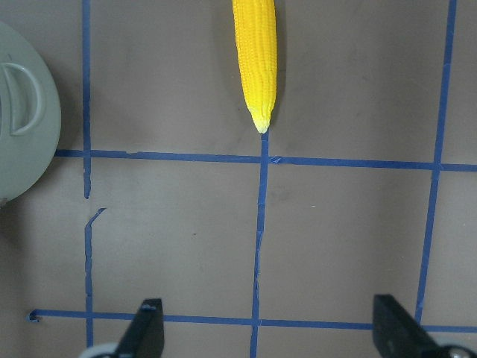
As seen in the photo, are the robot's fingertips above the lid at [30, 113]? no
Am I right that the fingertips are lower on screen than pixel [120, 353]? no
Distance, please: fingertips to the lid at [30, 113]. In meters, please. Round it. 0.34 m
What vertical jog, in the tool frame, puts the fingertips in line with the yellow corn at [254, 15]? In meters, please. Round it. 0.22 m up
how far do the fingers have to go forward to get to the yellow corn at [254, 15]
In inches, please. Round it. 11 in
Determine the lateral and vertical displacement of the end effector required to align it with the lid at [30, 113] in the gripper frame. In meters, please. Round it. 0.24 m left and 0.11 m up
